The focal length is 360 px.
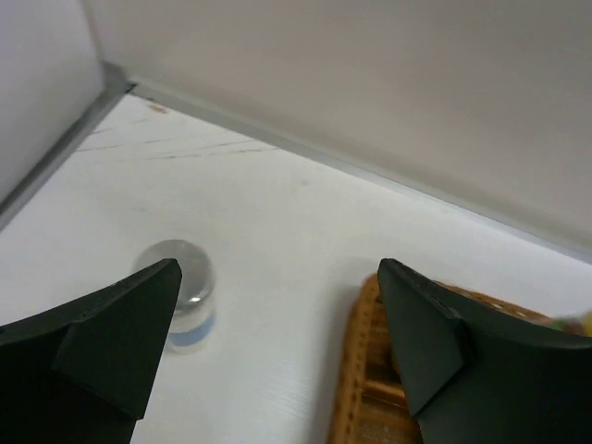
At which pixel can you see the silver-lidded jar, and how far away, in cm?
(195, 274), 27.1 cm

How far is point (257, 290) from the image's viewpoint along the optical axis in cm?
42.6

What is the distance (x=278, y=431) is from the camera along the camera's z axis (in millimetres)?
356

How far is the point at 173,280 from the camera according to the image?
0.471 feet

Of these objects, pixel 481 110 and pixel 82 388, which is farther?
pixel 481 110

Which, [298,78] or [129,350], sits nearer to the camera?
[129,350]

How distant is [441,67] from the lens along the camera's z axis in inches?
15.87

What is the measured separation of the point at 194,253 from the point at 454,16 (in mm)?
342

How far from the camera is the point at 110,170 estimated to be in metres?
0.47

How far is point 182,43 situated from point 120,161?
18.1 centimetres

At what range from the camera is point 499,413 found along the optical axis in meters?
0.07

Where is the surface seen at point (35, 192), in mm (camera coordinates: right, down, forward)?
(-312, -42, 439)

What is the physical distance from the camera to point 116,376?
0.10m

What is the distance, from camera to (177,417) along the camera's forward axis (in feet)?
1.14

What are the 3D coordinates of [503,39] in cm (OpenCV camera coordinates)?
(21.6, -19.0, 36.0)

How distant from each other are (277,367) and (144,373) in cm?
29.2

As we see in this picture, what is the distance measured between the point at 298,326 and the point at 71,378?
0.35 meters

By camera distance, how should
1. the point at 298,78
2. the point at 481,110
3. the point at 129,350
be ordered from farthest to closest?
the point at 298,78
the point at 481,110
the point at 129,350
